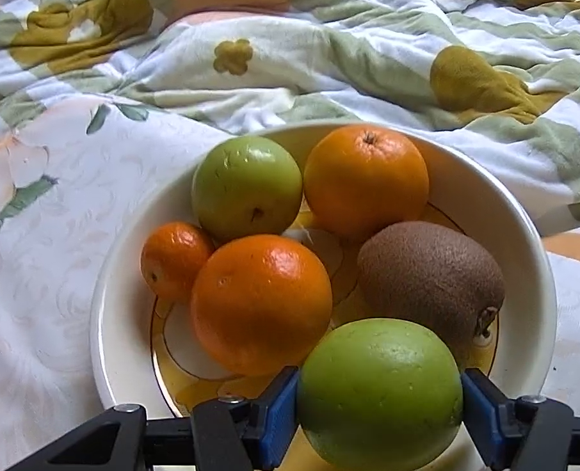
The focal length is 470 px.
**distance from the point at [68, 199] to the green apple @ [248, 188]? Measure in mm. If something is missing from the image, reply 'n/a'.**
about 160mm

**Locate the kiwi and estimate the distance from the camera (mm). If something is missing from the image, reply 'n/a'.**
[430, 278], 168mm

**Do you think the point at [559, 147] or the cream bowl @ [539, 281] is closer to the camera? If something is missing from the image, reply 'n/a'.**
the cream bowl @ [539, 281]

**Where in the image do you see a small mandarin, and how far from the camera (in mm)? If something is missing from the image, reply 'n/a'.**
[174, 262], 201mm

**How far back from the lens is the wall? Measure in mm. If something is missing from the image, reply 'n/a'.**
n/a

